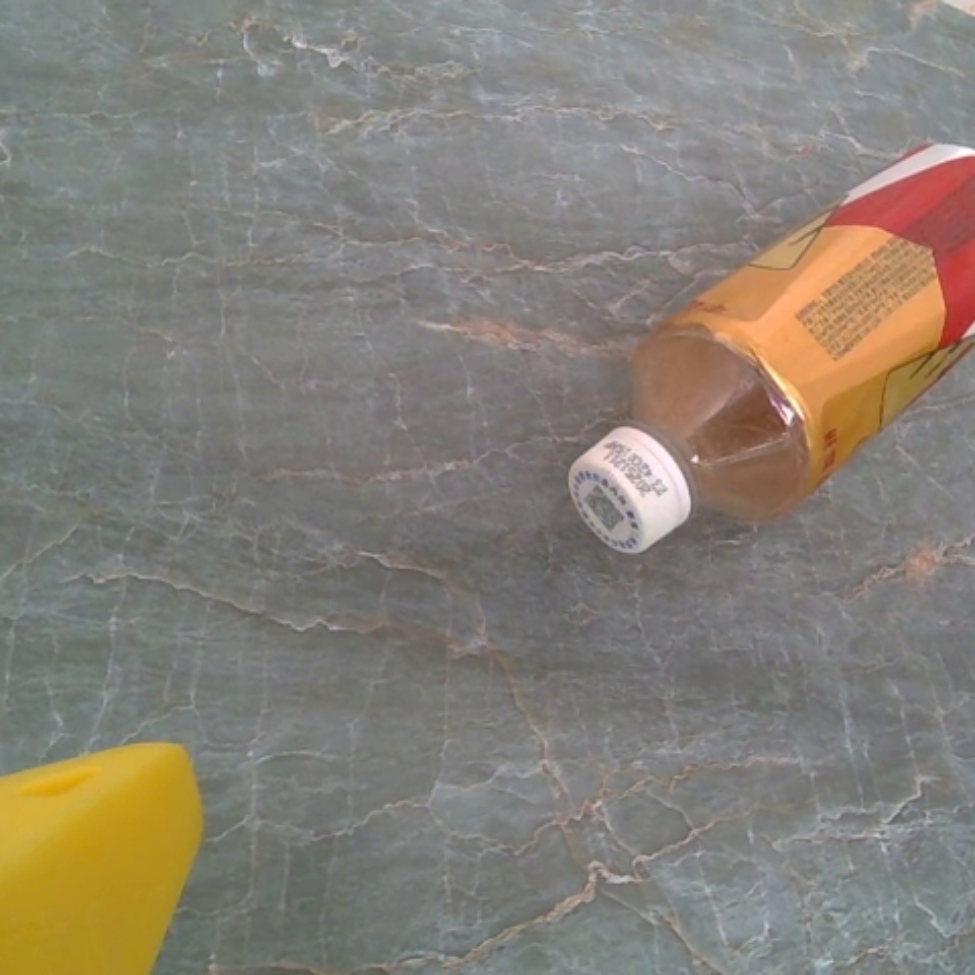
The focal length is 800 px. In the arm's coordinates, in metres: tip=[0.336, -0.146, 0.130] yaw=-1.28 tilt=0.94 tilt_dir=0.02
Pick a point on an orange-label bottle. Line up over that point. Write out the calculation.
Orange-label bottle: pixel (835, 336)
Spot straight below the gripper: (433, 828)
Offset right in the picture ≈ 0.087 m
Offset up in the picture ≈ 0.119 m
Picture right, in the arm's axes = (cos(yaw), sin(yaw)) = (cos(-1.28), sin(-1.28)) = (0.287, -0.958)
Picture up, in the arm's axes = (-sin(yaw), cos(yaw)) = (0.958, 0.287)
Move = offset right * picture right + offset up * picture up = 0.087 * (0.287, -0.958) + 0.119 * (0.958, 0.287) = (0.139, -0.049) m
Goal = tip + move = (0.336, -0.146) + (0.139, -0.049) = (0.475, -0.195) m
Length of the move = sqrt(0.139^2 + (-0.049)^2) = 0.147 m
Lined up to begin with (within 0.02 m)? 0.147 >= 0.02, so no
